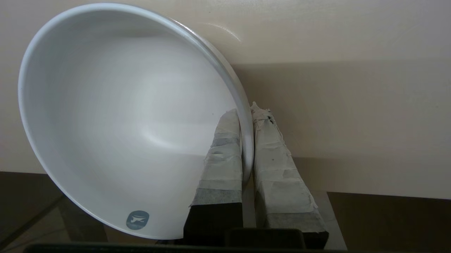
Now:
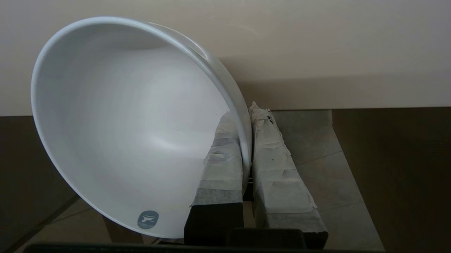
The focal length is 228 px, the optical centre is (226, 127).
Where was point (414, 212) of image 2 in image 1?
out of view
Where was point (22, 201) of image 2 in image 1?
out of view
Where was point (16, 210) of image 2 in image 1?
out of view
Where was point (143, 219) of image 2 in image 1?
moved
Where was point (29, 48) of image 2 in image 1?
out of view
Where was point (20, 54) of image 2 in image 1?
out of view
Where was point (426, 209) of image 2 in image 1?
out of view
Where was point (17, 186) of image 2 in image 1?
out of view
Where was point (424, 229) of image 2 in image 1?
out of view
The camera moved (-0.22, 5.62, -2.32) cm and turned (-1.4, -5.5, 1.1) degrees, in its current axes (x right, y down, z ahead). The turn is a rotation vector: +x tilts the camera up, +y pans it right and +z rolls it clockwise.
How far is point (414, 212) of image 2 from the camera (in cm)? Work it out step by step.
Match in image 1: out of view, so can't triangulate
Depth by eye ≈ 33.4 cm
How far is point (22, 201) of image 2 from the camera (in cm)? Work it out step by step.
Match in image 1: out of view, so can't triangulate
Depth by eye ≈ 102.8 cm
